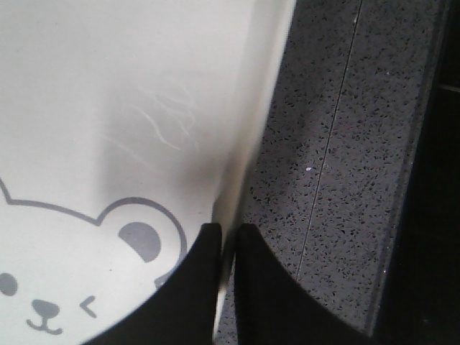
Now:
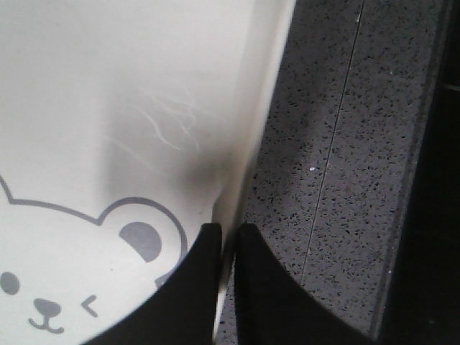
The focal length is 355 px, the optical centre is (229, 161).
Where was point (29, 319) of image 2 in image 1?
[27, 320]
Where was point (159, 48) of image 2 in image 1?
[154, 50]
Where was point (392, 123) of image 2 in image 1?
[388, 123]
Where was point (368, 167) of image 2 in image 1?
[364, 167]
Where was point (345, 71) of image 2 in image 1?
[342, 72]
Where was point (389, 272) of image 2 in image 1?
[384, 271]
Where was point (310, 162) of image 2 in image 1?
[307, 162]
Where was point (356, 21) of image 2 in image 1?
[354, 21]
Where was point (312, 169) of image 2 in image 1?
[308, 169]
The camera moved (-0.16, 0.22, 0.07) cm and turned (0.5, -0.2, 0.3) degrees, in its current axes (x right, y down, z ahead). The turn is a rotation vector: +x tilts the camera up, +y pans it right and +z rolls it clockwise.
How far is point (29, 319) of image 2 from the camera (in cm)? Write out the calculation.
In image 1: (27, 320)
Lens distortion: small
Without the rotation = (27, 320) rotated by (-0.5, 0.2, -0.3) degrees = (29, 324)
Shift in y = 324 - 319 = 5 px, too small to triangulate
Depth ~ 15.2 cm
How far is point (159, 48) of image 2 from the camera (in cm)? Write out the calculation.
In image 1: (154, 50)
Lens distortion: small
Without the rotation = (154, 50) rotated by (-0.5, 0.2, -0.3) degrees = (155, 54)
Shift in y = 54 - 48 = 6 px, too small to triangulate
Depth ~ 13.4 cm
